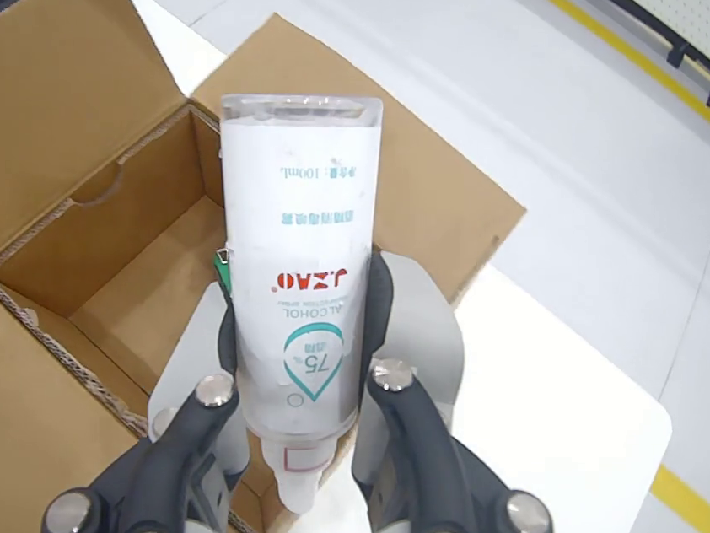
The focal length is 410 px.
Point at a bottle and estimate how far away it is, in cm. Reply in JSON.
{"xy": [298, 245], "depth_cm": 9.7}
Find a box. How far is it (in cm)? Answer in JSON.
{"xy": [40, 226], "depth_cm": 32.1}
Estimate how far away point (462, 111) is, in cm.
150.5
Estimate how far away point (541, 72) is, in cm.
164.7
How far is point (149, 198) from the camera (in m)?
0.415
